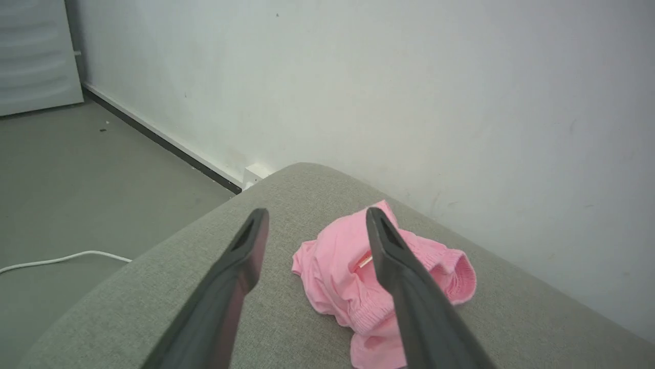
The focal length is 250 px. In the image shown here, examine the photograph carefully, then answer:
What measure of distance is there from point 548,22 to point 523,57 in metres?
0.06

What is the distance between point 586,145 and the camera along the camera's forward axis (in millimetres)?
413

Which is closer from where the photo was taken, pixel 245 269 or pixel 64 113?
pixel 245 269

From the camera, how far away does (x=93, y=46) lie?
1.05 m

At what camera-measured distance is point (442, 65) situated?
0.48 m

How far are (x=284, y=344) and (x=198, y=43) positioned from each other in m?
0.84

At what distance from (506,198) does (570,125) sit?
17.0cm

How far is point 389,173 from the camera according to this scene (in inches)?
24.13

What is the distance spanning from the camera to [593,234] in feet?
1.49

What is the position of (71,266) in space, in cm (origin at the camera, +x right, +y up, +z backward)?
(-60.0, -21.0, -57.0)

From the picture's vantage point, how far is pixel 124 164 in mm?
921

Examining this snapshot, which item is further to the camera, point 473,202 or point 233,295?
point 473,202

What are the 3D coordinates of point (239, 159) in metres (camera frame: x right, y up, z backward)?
(-0.292, 0.065, -0.860)

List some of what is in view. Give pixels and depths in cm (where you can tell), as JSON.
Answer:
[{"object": "white cable", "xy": [61, 259]}, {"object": "garment", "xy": [332, 271], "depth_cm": 20.2}]

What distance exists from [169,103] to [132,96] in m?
0.27

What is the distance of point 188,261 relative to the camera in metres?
0.28

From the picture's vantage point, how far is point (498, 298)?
33.5 centimetres

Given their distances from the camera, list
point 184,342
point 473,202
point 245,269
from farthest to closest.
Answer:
point 473,202
point 245,269
point 184,342
